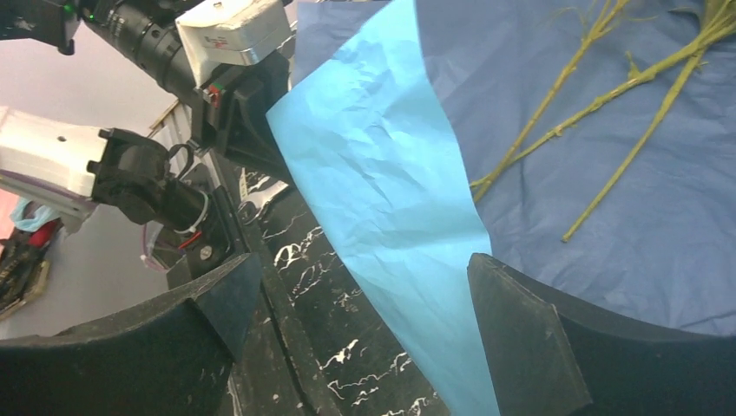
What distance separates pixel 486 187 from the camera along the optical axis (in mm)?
331

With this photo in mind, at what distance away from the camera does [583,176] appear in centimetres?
29.7

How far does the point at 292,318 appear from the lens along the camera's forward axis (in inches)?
14.93

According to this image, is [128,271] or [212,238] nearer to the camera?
[212,238]

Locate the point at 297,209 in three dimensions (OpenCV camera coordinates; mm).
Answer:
(-83, -3, 440)

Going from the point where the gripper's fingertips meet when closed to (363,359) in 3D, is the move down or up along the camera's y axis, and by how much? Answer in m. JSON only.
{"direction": "down", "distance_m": 0.109}

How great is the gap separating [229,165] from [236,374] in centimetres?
29.5

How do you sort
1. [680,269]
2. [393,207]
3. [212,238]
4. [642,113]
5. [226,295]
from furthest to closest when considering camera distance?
[212,238] > [642,113] > [680,269] > [393,207] > [226,295]

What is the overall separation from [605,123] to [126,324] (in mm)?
349

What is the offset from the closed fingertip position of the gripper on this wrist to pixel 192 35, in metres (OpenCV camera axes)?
(-0.094, -0.119, 0.066)

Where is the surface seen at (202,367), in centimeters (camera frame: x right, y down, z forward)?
(-4.3, 4.0, 9.7)

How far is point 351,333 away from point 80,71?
2.110ft

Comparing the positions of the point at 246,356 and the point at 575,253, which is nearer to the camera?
the point at 575,253

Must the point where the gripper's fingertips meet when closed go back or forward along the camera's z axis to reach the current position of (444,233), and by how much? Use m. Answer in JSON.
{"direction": "forward", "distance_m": 0.026}

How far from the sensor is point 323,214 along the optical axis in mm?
221

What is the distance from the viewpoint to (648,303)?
24.3cm

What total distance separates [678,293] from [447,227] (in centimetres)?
18.0

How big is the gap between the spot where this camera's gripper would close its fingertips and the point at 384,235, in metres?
0.05

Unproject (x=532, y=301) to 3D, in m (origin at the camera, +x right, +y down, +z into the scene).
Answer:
(0.040, 0.022, 0.092)

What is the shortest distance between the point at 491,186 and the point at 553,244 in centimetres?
7.3

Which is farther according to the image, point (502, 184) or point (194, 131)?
point (502, 184)

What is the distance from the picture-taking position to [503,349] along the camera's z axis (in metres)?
0.11

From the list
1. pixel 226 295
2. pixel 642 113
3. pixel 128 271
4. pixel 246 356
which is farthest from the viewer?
pixel 128 271

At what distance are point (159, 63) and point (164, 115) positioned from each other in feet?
1.73

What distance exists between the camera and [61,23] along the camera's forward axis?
248 millimetres

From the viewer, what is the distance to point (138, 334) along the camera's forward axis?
2.81 inches

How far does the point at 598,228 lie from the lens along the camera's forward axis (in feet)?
0.91
